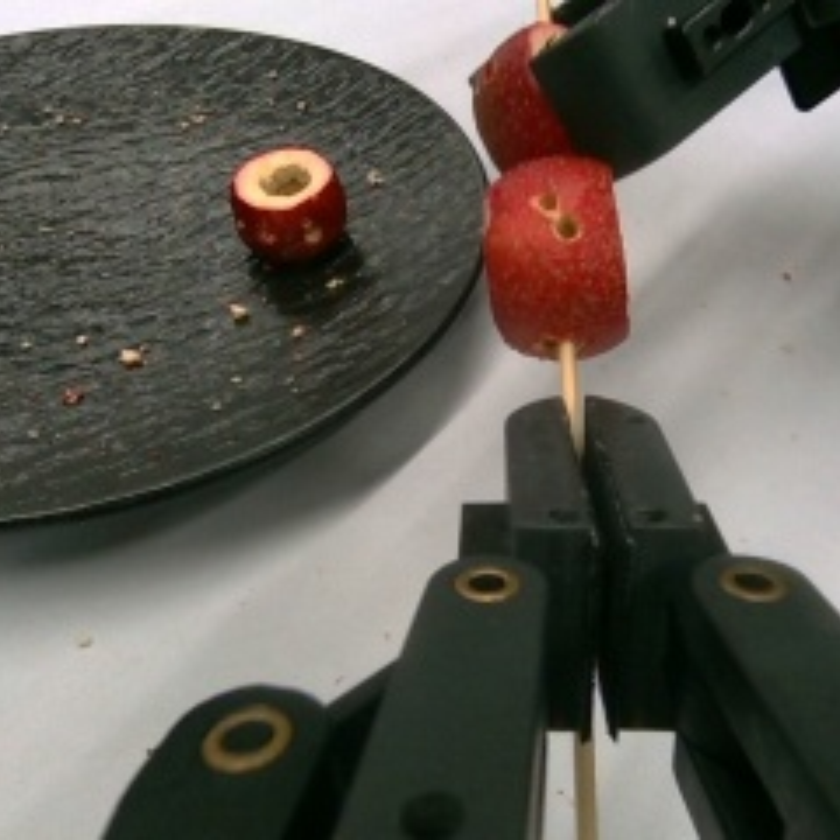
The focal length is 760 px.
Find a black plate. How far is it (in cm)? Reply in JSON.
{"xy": [61, 141], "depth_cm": 23.4}
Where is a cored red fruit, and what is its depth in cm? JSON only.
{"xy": [551, 239], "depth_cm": 9.2}
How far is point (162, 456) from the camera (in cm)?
14.8
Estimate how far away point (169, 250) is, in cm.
20.6
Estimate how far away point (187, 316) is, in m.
0.19
